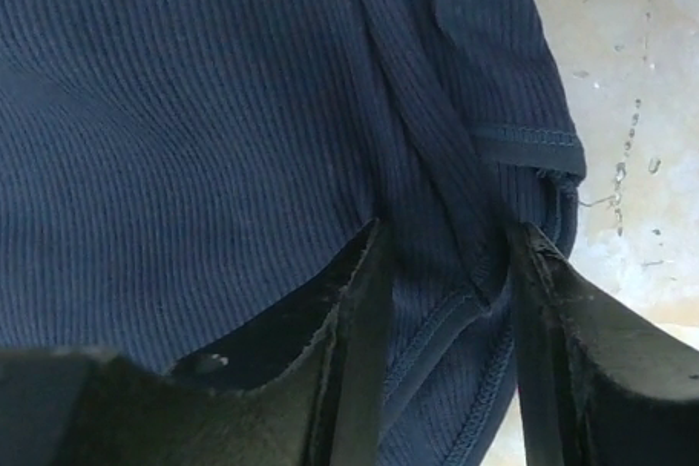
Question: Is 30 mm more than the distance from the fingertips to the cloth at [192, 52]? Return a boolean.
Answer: False

